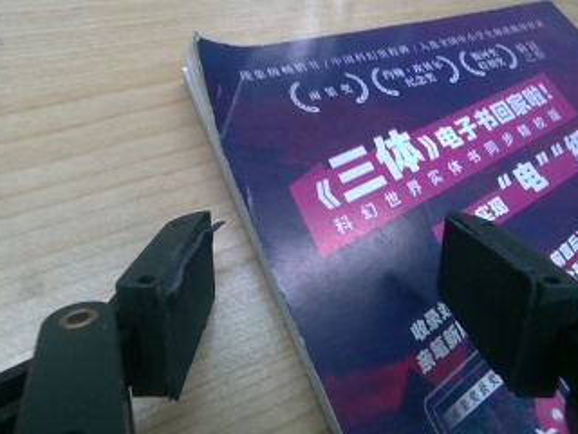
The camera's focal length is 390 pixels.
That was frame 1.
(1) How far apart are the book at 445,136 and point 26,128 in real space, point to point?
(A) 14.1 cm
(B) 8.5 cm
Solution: (A)
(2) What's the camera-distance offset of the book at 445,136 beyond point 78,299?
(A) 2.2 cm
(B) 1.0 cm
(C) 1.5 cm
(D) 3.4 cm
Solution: (D)
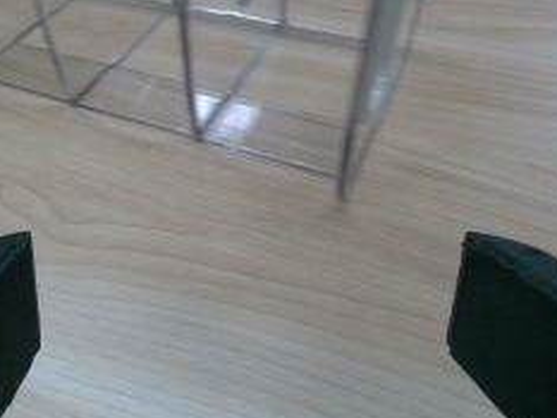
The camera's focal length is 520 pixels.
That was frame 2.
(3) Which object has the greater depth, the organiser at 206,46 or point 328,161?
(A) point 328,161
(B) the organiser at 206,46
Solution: (B)
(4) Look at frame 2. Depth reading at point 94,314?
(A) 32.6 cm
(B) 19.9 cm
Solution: (B)
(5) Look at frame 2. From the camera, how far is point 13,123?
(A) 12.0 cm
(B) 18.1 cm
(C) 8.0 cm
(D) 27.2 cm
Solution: (D)
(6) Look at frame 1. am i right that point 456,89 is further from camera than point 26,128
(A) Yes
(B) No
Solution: (A)
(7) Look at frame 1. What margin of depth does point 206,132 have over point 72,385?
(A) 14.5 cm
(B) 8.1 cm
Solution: (B)
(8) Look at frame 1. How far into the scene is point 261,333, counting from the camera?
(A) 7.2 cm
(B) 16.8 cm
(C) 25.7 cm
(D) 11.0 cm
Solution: (D)
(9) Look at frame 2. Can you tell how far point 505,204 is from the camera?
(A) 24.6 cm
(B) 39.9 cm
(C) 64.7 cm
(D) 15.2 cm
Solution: (A)
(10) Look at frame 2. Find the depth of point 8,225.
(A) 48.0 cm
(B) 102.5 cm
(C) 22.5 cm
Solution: (C)
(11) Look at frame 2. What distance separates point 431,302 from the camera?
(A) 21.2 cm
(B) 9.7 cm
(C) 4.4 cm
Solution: (A)
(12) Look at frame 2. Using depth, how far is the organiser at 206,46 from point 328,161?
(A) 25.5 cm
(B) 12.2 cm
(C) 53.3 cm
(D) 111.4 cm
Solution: (B)
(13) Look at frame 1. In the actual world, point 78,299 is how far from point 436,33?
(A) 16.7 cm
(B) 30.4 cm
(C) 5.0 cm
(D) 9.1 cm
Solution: (A)
